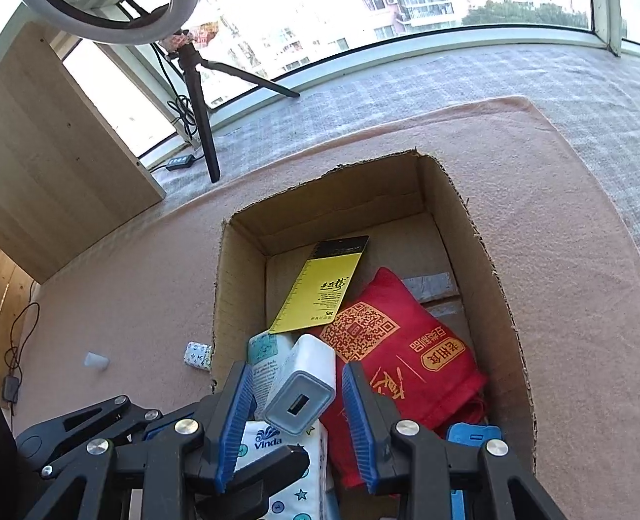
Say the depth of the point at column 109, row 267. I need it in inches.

16.5

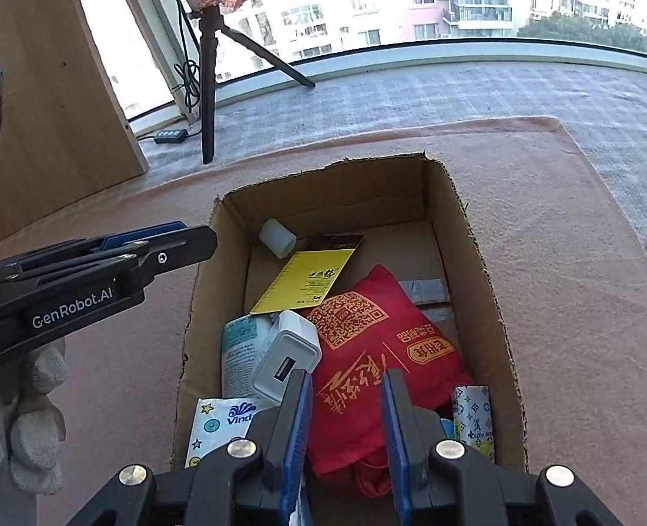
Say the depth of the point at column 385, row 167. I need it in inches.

10.1

